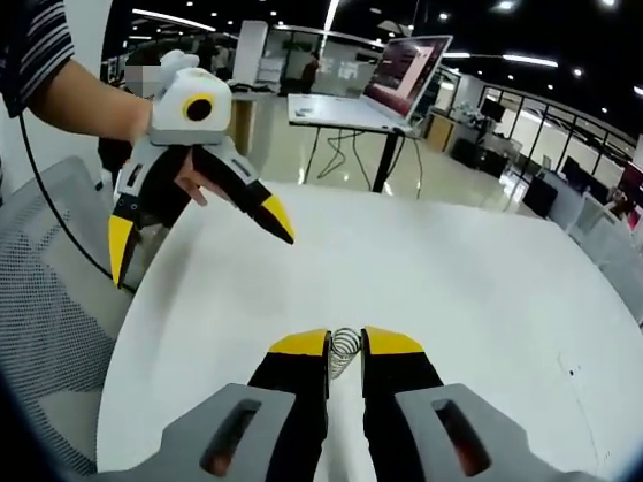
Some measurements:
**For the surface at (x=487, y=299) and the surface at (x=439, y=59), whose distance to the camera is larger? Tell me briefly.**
That's the surface at (x=439, y=59).

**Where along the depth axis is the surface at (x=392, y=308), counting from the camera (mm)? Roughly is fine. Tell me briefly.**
About 281 millimeters from the camera.

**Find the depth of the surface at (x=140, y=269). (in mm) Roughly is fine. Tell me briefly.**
253 millimeters from the camera.

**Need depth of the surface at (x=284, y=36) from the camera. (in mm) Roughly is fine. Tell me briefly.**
4177 millimeters from the camera.

